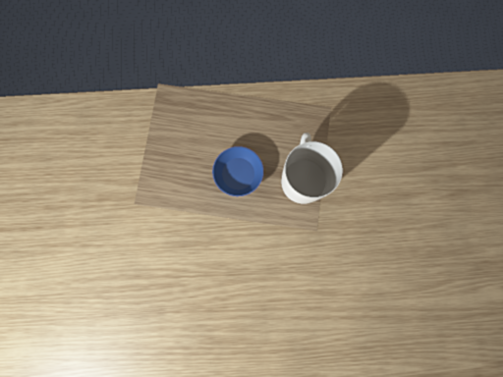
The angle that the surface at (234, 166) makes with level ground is 0 deg.
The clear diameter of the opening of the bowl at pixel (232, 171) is 85 mm.
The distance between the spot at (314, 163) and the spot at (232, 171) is 149 mm.
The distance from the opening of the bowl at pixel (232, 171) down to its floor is 21 mm.
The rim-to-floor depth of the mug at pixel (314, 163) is 100 mm.
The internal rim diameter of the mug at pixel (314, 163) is 85 mm.
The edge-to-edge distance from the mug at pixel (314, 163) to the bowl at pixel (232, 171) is 33 mm.
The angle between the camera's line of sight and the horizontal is 81 deg.
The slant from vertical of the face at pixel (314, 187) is 90 deg.
